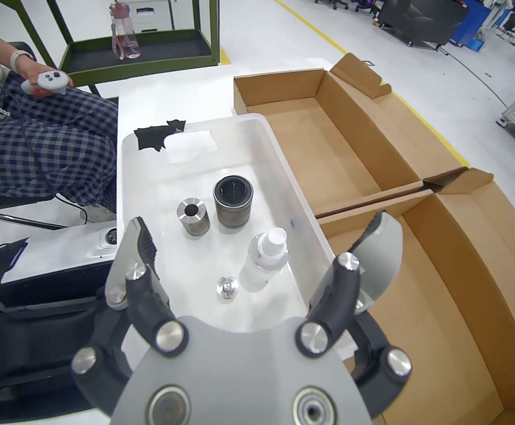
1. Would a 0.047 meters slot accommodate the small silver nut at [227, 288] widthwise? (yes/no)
yes
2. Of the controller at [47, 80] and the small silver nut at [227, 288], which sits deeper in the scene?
controller
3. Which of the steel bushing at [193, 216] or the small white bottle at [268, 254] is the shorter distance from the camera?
small white bottle
